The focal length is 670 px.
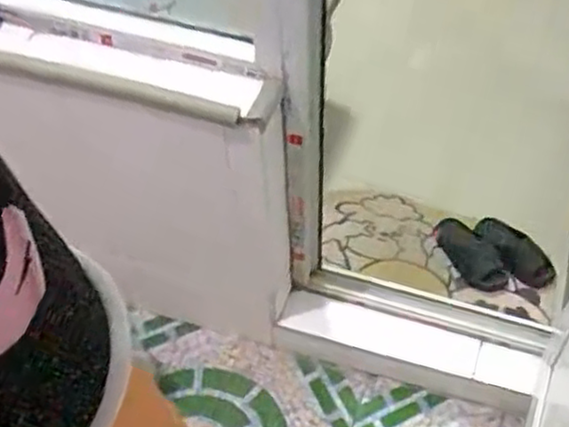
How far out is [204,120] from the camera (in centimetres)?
109.6

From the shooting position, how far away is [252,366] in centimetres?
144.4

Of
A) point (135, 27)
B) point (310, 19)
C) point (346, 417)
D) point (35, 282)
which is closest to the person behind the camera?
point (35, 282)

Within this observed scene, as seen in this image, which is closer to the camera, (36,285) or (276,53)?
(36,285)

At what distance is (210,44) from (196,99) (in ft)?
0.363

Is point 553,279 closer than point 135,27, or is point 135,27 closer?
point 135,27

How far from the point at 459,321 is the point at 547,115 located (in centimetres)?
48.5

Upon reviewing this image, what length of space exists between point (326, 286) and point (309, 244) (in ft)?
0.354

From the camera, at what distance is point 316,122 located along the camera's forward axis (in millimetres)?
1246

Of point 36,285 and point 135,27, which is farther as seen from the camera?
point 135,27

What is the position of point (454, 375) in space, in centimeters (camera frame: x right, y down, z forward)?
(34.9, 33.3, 133.7)

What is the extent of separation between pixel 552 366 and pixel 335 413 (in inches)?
17.87

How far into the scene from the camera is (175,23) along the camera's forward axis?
3.790ft

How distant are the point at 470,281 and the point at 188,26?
3.162 ft

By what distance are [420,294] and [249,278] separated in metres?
0.363

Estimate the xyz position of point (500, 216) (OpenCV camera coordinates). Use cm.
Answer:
(56.6, 0.7, 170.8)

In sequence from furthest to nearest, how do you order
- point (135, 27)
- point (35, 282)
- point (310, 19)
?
point (135, 27)
point (310, 19)
point (35, 282)

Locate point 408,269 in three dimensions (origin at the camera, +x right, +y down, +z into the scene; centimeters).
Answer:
(32.2, 14.6, 171.2)

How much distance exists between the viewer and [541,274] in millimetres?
1649

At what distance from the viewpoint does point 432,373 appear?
1.354m

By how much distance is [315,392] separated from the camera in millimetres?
1408

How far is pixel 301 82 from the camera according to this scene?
115.2 centimetres

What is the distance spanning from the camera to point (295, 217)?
4.419 ft
